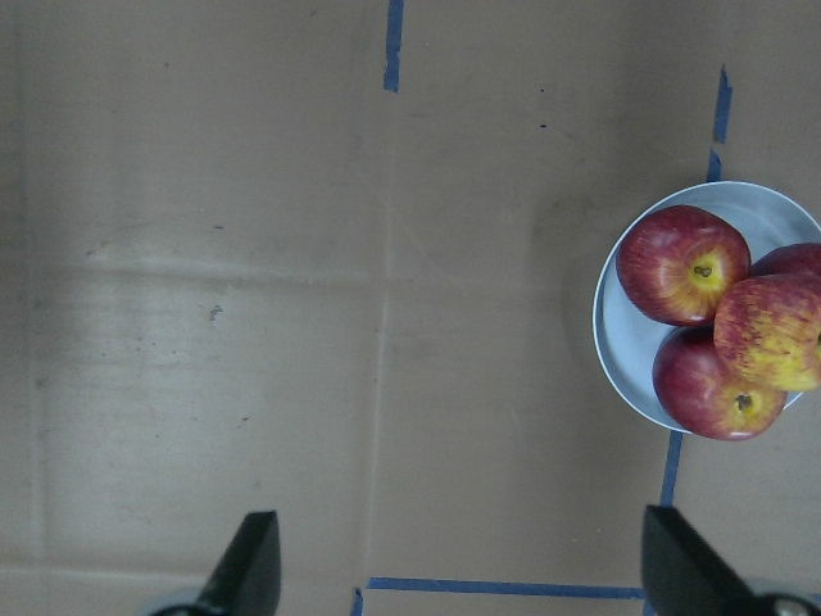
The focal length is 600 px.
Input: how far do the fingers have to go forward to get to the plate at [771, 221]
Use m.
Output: It's 0.282m.
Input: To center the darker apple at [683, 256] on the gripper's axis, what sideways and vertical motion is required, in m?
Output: Move 0.151m to the right and 0.069m up.
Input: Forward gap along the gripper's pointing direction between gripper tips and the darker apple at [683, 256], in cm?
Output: It's 21.4cm.
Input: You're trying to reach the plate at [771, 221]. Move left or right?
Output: My answer: right.
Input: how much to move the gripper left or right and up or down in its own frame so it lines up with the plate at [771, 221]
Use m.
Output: Go 0.244m to the right and 0.093m up.
